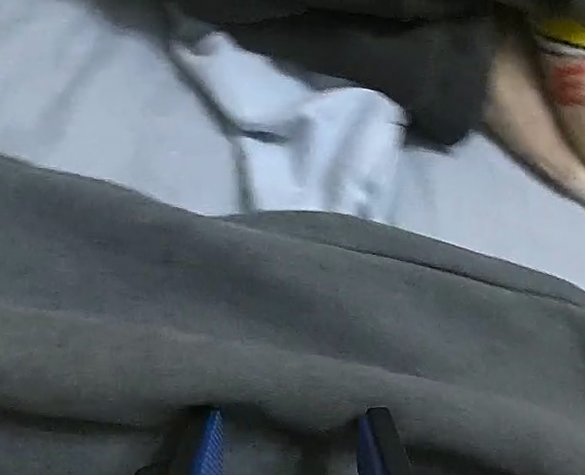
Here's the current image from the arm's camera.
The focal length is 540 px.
In camera coordinates, the grey sweater at (102, 295) has a depth of 13.7 cm.
The real-world distance between pixel (33, 273) and the grey sweater at (102, 295) is approximately 2.1 cm.
Relative to the camera, pixel (432, 335) sits at a depth of 15.2 cm.
Pixel (122, 453) and pixel (490, 18) are 24.0 cm apart.
The camera sees pixel (200, 188) at a depth of 17.9 cm.
